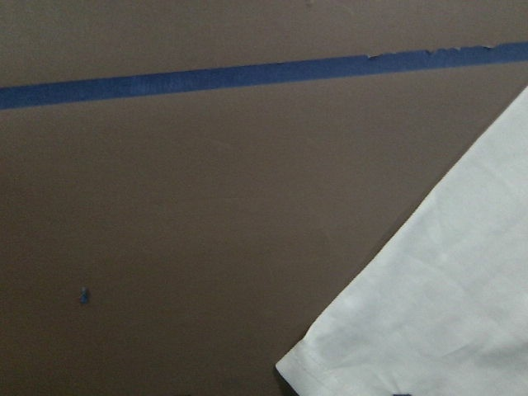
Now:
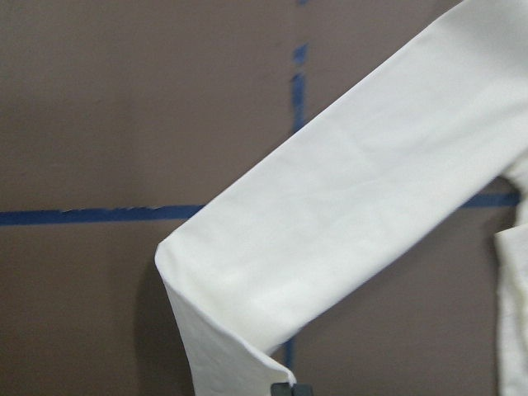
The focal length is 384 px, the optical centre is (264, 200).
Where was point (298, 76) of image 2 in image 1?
out of view
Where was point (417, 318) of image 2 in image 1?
out of view
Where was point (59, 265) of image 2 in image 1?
[381, 132]
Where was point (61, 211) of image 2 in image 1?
[380, 51]
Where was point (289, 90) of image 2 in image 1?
out of view
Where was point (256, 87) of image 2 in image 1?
out of view
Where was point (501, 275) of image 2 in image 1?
out of view
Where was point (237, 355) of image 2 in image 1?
out of view
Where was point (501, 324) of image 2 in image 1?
out of view
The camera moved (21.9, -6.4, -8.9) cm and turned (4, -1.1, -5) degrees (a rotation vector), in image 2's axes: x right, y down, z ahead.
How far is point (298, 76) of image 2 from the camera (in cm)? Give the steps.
Same point in image 1: out of view, so can't triangulate
Estimated depth: about 29.4 cm
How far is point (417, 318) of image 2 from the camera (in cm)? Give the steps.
Same point in image 1: out of view, so can't triangulate
Estimated depth: about 30.6 cm
